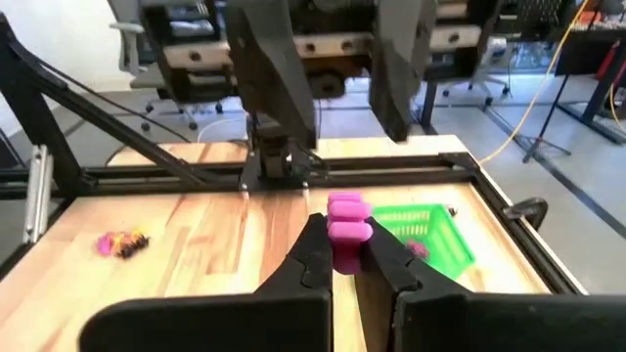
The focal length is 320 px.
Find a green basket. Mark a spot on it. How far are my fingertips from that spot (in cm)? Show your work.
Where the fingertips would meet: pixel (349, 229), depth ≈ 10.9 cm
Green basket: pixel (426, 233), depth ≈ 47.7 cm
Forward = object depth - fingertip depth = 47.7 - 10.9 = 36.8 cm
Right of the fingertips ≈ 15.2 cm
Down from the fingertips ≈ 6.9 cm
Straight-line distance = √(forward² + right² + down²) = √(36.8² + 15.2² + 6.9²) = 40.4 cm
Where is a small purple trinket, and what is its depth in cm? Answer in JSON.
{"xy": [347, 230], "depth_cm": 9.0}
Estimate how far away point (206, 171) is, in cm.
59.4
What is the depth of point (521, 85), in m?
3.280
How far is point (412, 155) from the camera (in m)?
0.638
